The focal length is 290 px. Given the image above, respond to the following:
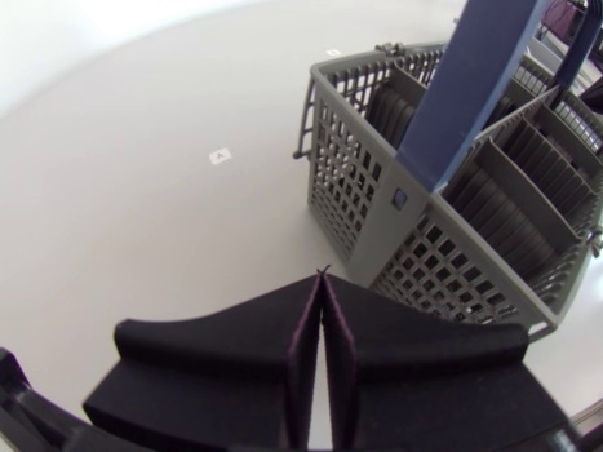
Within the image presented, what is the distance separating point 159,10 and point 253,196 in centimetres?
45.2

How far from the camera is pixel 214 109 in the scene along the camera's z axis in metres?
0.282

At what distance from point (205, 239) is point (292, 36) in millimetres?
342

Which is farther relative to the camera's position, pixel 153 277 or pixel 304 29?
pixel 304 29

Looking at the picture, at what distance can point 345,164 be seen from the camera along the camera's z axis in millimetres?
152

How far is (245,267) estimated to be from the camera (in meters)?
0.200

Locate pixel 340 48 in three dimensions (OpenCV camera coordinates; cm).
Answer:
(5.2, -25.3, 36.1)

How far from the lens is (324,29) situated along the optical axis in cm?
39.7

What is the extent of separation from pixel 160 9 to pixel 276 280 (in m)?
0.522

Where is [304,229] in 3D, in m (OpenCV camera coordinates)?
(0.002, 0.002, 0.216)

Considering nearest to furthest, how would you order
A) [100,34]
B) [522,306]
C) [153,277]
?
[522,306]
[153,277]
[100,34]

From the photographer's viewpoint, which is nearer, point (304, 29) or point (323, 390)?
point (323, 390)

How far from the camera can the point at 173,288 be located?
0.620ft

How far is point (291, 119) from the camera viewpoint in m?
0.276

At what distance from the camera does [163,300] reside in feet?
0.606

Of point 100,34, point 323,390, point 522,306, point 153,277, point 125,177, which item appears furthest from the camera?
point 100,34

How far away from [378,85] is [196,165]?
0.165 metres

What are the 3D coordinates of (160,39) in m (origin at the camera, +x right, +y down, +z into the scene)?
(-0.247, -0.309, 0.382)

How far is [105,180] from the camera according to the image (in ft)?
0.766

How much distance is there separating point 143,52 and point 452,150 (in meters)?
0.482

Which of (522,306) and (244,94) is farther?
(244,94)

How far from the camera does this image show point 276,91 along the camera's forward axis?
300 millimetres

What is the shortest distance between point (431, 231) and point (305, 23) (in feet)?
1.472
